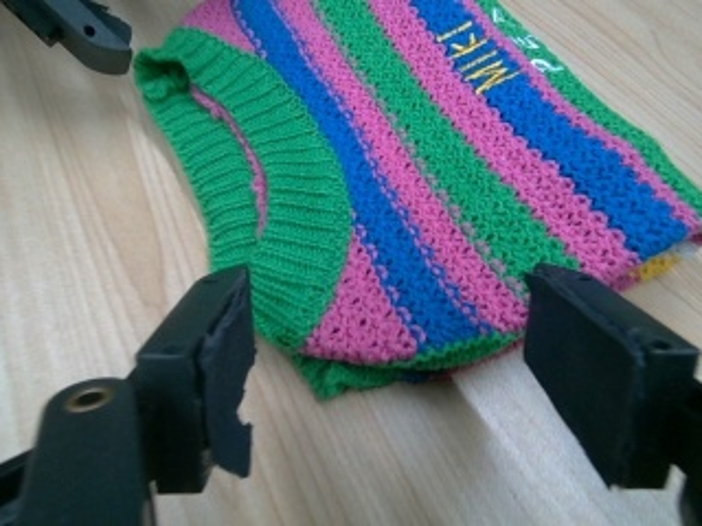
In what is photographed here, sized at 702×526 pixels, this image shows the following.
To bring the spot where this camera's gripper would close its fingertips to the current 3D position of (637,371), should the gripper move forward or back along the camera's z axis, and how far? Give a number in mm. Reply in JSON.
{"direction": "back", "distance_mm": 47}

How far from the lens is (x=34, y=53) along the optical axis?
0.180m

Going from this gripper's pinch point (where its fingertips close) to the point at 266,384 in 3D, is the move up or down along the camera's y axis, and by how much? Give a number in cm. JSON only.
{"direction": "down", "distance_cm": 2.4}

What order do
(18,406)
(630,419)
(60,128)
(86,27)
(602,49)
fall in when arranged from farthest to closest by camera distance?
1. (602,49)
2. (60,128)
3. (86,27)
4. (18,406)
5. (630,419)

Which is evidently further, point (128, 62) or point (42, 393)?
point (128, 62)

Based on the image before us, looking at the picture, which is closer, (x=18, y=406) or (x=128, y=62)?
(x=18, y=406)

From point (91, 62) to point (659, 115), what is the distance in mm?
206

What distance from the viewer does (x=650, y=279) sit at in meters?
0.145

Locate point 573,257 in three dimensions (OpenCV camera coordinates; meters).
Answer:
(0.057, -0.001, 0.121)

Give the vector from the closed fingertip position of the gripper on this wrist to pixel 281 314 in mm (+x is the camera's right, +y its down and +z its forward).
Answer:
(-26, 6, 6)

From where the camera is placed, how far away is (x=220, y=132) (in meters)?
0.154

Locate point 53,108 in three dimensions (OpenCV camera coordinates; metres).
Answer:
(-0.105, -0.054, 0.166)

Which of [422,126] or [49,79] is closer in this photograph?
[422,126]

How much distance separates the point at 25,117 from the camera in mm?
163

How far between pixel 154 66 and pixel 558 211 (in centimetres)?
13.9

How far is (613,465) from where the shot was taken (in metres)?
0.072

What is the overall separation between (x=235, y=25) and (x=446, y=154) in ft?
0.316

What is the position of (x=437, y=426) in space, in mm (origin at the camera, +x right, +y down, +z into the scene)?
(21, 41, 118)

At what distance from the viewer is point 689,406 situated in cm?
6.6

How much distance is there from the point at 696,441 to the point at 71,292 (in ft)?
0.465

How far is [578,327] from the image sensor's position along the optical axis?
3.10 inches

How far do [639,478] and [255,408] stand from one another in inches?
3.22

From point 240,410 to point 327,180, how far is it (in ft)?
0.221

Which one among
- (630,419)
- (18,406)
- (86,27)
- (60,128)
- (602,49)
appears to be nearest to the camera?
(630,419)

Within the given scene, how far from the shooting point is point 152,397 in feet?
0.215

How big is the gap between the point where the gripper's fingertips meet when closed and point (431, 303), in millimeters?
13

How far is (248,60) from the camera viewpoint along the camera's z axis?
164 mm
